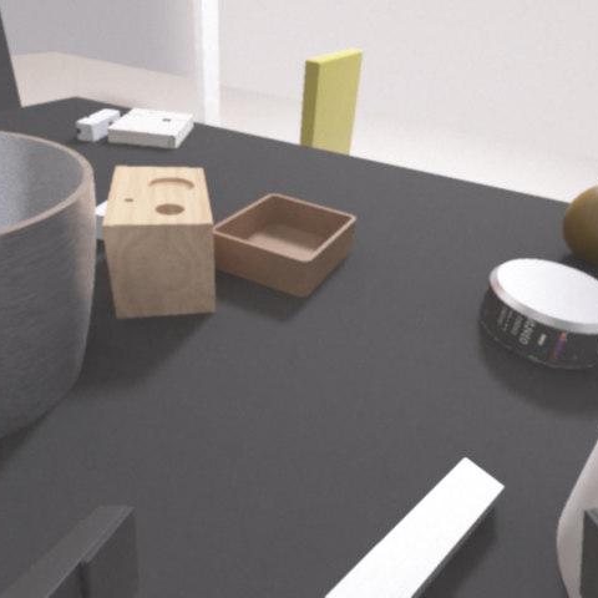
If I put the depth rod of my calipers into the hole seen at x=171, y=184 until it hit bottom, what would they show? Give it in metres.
0.003
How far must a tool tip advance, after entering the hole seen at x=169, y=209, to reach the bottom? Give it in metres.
0.005
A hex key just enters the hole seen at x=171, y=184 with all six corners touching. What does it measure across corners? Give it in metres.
0.028
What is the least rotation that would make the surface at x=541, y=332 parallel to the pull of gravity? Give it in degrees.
0
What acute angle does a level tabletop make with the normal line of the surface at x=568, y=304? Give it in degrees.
90
